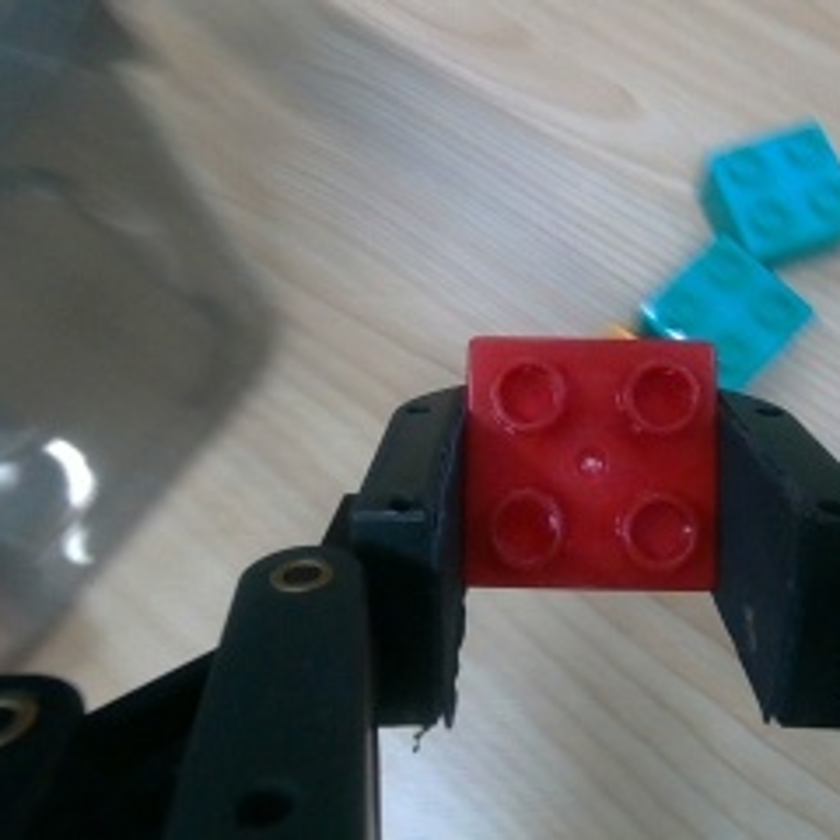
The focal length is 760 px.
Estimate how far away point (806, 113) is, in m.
0.224
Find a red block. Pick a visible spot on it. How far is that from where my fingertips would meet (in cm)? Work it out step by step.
Where the fingertips would meet: pixel (570, 463), depth ~ 11.2 cm
Red block: pixel (589, 435), depth ~ 10.2 cm
Forward = object depth - fingertip depth = 10.2 - 11.2 = -1.0 cm
Right of the fingertips ~ 0.2 cm
Down from the fingertips ~ -0.4 cm
Straight-line distance = sqrt(forward**2 + right**2 + down**2) = sqrt((-1.0)**2 + 0.2**2 + (-0.4)**2) = 1.1 cm
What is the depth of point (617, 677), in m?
0.186
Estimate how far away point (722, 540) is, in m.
0.097
